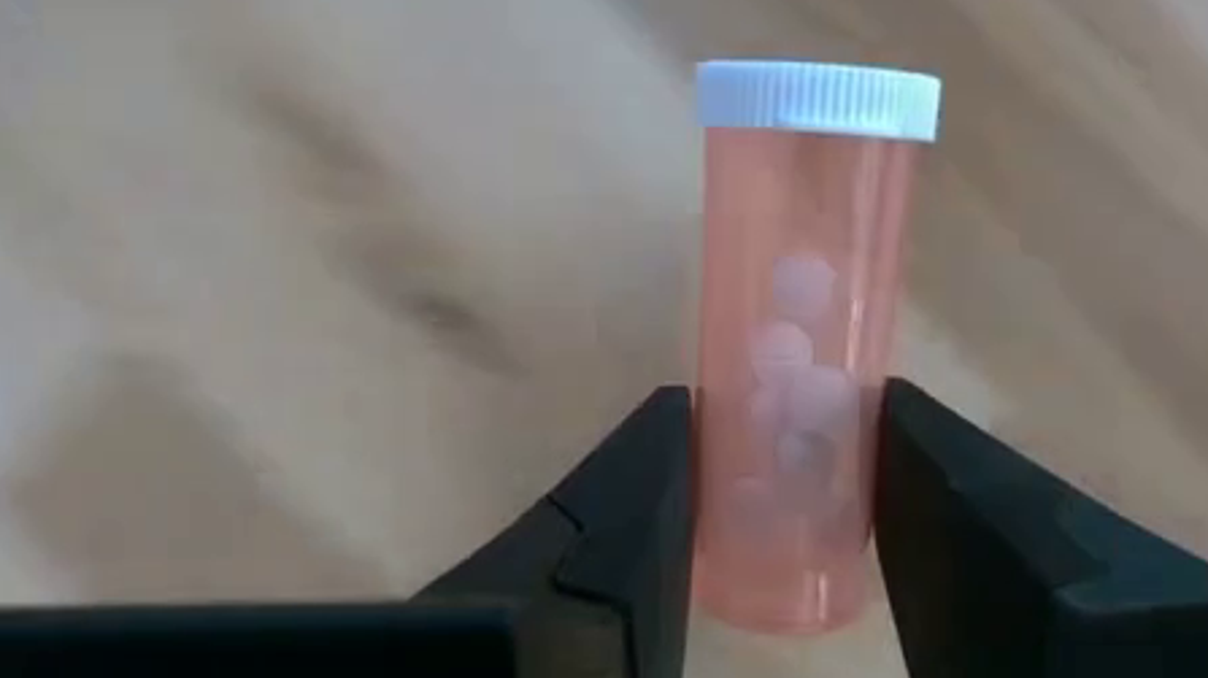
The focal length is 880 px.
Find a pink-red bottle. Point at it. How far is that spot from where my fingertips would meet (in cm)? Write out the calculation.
Where the fingertips would meet: pixel (788, 419), depth ≈ 10.9 cm
Pink-red bottle: pixel (806, 376), depth ≈ 8.9 cm
Forward = object depth − fingertip depth = 8.9 − 10.9 = -2.0 cm
Right of the fingertips ≈ 0.0 cm
Down from the fingertips ≈ -0.8 cm
Distance = √(forward² + right² + down²) = √((-2.0)² + 0.0² + (-0.8)²) = 2.2 cm
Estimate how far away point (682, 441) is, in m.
0.088
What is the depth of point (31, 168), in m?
0.140
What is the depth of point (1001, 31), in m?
0.122
